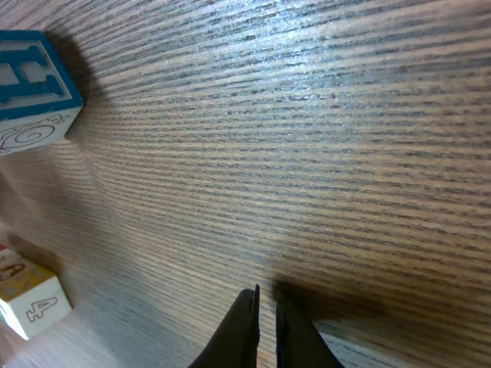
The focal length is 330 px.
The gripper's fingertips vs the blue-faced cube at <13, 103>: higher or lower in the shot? Lower.
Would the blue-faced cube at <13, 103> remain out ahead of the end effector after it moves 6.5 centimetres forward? No.
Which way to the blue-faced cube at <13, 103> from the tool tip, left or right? Left.
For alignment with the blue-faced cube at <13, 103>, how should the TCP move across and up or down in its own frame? Left 7.9 centimetres and up 5.1 centimetres.
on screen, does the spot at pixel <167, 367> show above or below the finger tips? Below.
